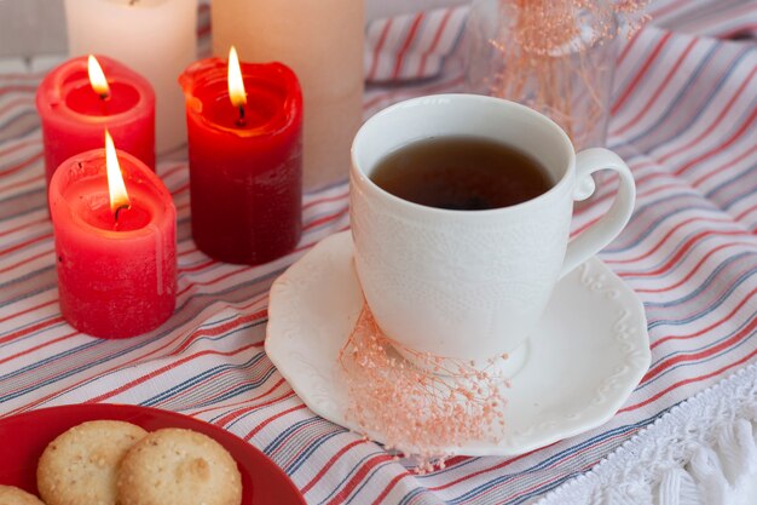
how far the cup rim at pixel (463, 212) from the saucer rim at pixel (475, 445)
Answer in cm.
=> 9.2 cm
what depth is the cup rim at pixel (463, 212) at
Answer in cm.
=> 64.2 cm
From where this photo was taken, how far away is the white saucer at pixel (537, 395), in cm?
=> 69.7 cm
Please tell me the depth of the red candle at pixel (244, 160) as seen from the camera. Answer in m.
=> 0.761 m
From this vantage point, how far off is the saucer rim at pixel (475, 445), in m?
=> 0.665 m
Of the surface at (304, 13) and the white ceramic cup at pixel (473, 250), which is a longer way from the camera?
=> the surface at (304, 13)
